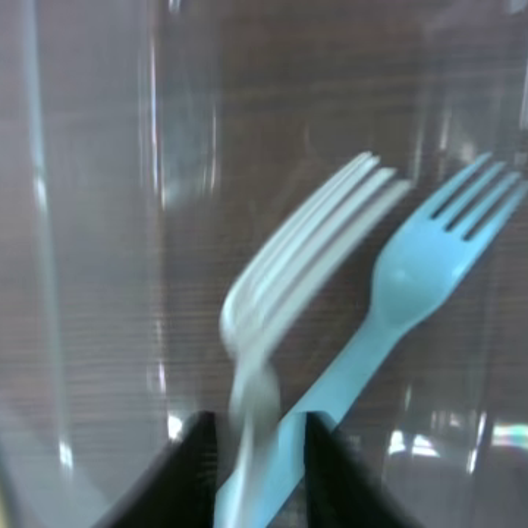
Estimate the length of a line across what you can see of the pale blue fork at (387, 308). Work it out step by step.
Real span ≈ 12.6 cm
Edges: (270, 458), (501, 163)
Apparent span = √((501 − 270)² + (458 − 163)²) = 375 px
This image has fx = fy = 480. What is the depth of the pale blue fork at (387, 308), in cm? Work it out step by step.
Depth = focal length × real span / apparent span = 480 × 12.6 / 375 = 16.1 cm
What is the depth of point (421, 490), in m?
0.181
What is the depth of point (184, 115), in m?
0.150
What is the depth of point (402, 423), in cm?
17.4
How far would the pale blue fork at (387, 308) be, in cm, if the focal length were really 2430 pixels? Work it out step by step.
Depth = focal length × real span / apparent span = 2430 × 12.6 / 375 = 81.6 cm
